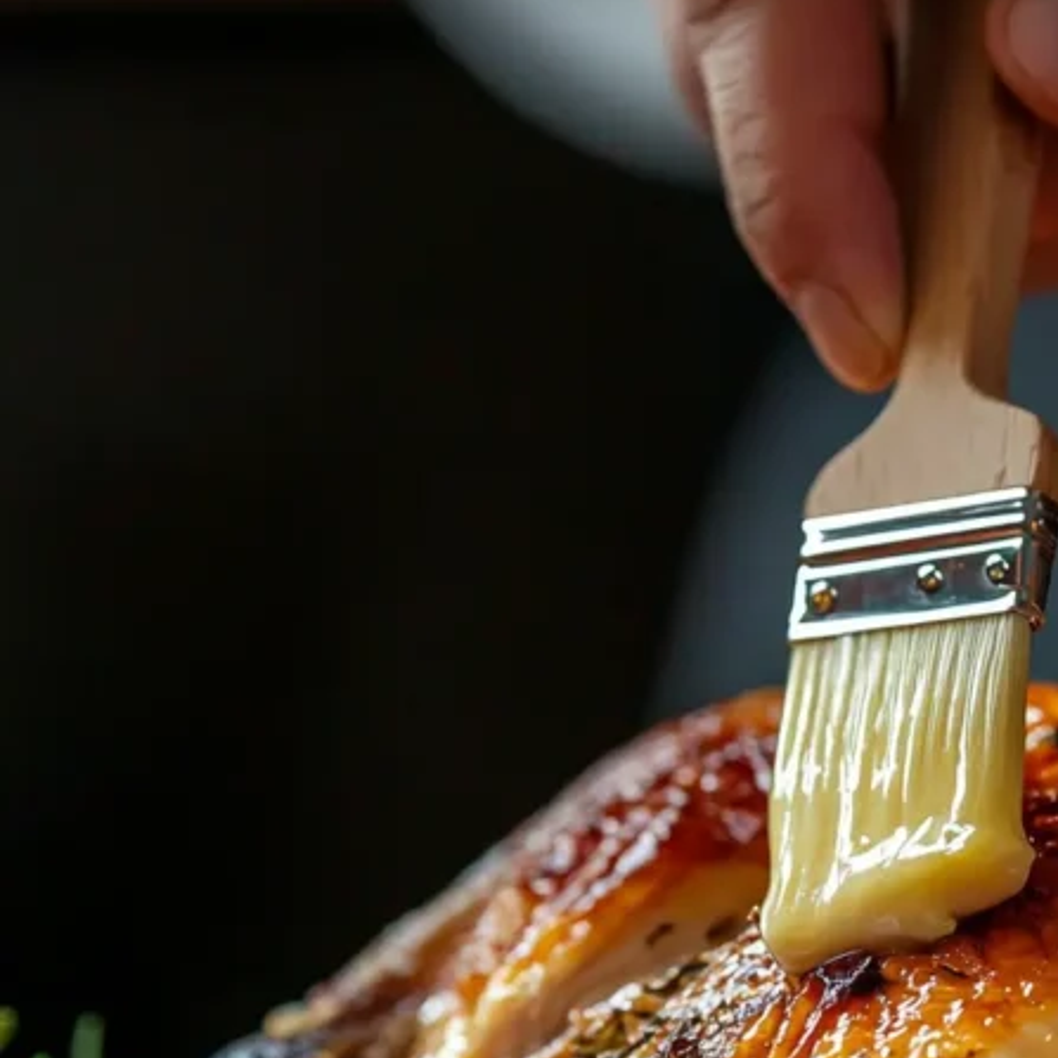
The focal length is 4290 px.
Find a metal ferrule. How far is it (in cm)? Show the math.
Position in the image: (926, 564)
Edge pixels: (798, 588), (1056, 538)
Apparent span = sqrt((1056 - 798)^2 + (588 - 538)^2) = 263 px
Physical span: about 3.2 cm
Distance = focal length * physical span / apparent span = 4290 * 3.2 / 263 = 52.2 cm
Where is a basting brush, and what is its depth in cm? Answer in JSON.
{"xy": [929, 502], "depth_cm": 51.9}
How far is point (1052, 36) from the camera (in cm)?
55.5
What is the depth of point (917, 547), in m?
0.516
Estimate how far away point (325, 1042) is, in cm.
60.4
